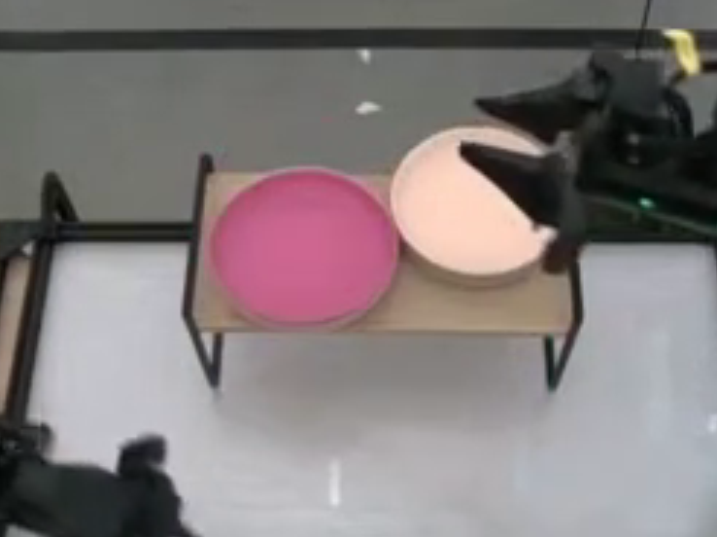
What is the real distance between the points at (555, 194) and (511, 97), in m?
0.091
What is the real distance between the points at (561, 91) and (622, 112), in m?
0.081
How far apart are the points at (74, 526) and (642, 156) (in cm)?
48.7
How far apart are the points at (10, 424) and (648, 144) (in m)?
0.526
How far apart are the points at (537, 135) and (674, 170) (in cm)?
11.0
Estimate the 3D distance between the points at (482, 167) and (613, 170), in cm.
9.0
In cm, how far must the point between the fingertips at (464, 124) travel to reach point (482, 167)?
3.7
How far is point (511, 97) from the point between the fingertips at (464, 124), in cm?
3.9
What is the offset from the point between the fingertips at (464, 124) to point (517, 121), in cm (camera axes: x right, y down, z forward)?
4.1, -0.7, 1.9
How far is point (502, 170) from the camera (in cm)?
64.9
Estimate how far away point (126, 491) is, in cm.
79.5
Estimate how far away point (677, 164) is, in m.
0.635
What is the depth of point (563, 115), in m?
0.679
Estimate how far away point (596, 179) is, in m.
0.644
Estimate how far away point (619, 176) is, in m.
0.633
